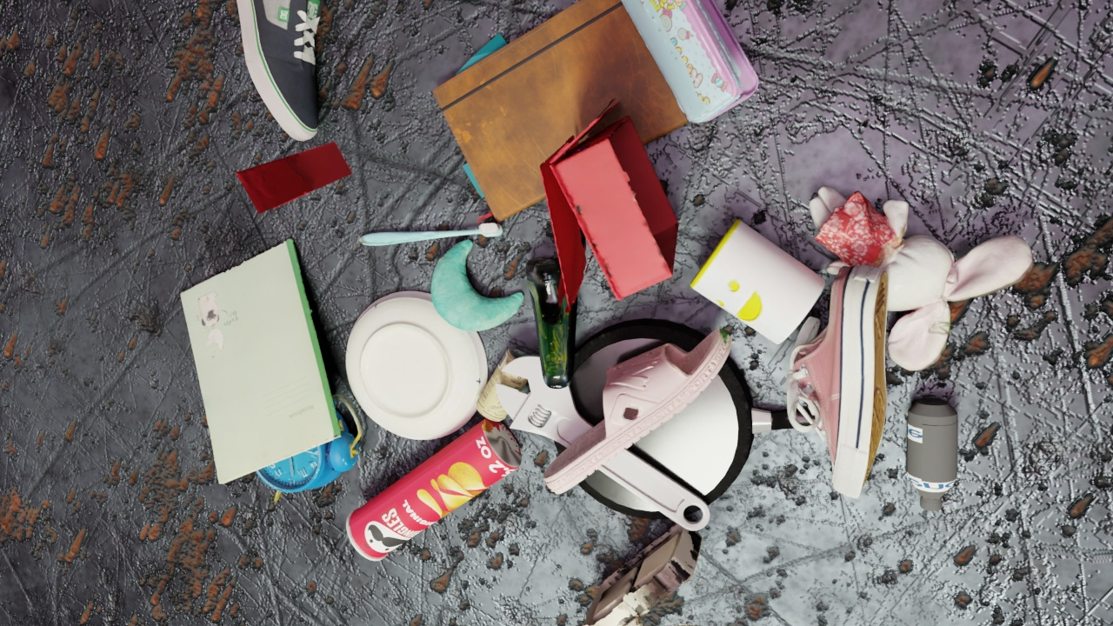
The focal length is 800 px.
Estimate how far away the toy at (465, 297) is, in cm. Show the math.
Opposite edges: (439, 258), (502, 323)
Physical span parallel to the image plane ≈ 10.3 cm
Span in the image = √((502 − 439)² + (323 − 258)²) = 91 px
Depth = focal length × physical span ÷ span in the image = 800 × 10.3 ÷ 91 = 90.5 cm
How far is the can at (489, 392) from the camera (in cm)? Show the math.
Opposite edges: (517, 352), (479, 414)
Physical span parallel to the image plane ≈ 8.3 cm
Span in the image = √((517 − 479)² + (414 − 352)²) = 73 px
Depth = focal length × physical span ÷ span in the image = 800 × 8.3 ÷ 73 = 91.0 cm
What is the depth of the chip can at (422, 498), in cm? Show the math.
Opposite edges: (352, 546), (513, 435)
Physical span parallel to the image plane ≈ 23.0 cm
Span in the image = √((513 − 352)² + (546 − 435)²) = 196 px
Depth = focal length × physical span ÷ span in the image = 800 × 23.0 ÷ 196 = 93.9 cm
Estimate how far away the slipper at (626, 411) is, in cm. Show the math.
Opposite edges: (544, 472), (730, 340)
Physical span parallel to the image plane ≈ 22.9 cm
Span in the image = √((730 − 544)² + (472 − 340)²) = 228 px
Depth = focal length × physical span ÷ span in the image = 800 × 22.9 ÷ 228 = 80.4 cm
